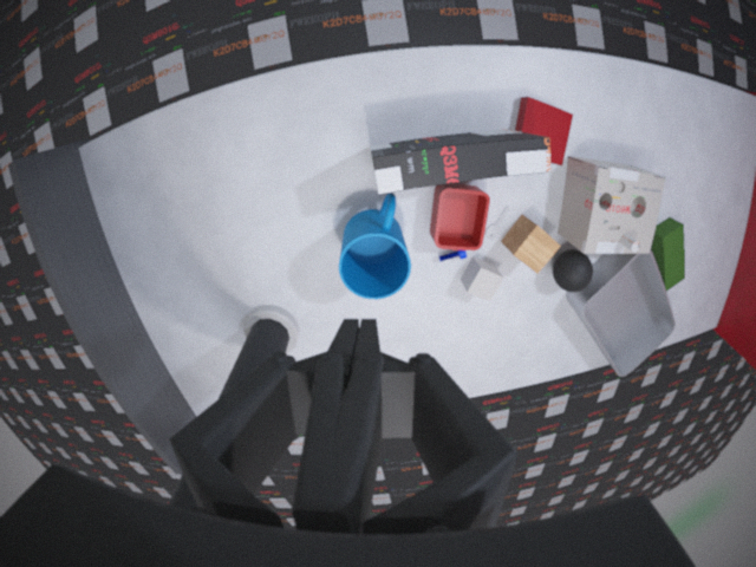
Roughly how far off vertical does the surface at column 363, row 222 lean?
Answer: 0 degrees.
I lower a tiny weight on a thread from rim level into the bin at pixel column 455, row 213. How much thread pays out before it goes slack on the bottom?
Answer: 3.4cm.
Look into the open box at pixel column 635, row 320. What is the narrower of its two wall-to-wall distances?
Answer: 15.6cm.
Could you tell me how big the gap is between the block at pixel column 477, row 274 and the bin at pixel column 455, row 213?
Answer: 2.7cm.
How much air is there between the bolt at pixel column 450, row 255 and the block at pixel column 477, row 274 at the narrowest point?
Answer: 1.3cm.
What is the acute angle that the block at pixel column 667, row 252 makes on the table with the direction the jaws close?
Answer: 62 degrees.
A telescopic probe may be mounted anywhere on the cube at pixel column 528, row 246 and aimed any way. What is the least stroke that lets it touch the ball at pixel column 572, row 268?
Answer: 3.2cm.
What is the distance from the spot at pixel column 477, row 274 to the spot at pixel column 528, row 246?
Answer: 8.1cm.
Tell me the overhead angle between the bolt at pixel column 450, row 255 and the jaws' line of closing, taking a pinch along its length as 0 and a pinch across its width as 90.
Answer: 17 degrees.
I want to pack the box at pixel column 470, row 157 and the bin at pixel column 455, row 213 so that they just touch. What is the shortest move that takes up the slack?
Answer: 2.6cm.
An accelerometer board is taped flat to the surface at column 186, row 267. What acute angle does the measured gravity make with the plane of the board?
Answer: 90 degrees.
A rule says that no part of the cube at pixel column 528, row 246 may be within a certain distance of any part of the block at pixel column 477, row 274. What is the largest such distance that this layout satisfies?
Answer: 3.4cm.
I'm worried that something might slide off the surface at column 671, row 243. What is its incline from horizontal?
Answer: 0 degrees.
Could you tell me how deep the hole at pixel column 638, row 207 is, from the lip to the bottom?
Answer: 2.1cm.
